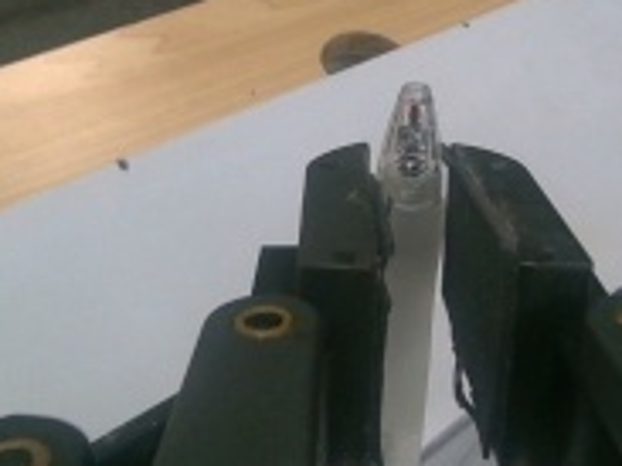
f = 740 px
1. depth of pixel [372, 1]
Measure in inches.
17.0 inches
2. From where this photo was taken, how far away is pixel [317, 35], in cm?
40.8 centimeters
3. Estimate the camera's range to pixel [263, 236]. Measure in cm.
30.0 centimeters
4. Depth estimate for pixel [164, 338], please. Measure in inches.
10.6 inches
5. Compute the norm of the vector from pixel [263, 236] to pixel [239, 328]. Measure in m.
0.227 meters
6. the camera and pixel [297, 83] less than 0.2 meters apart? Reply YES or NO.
NO
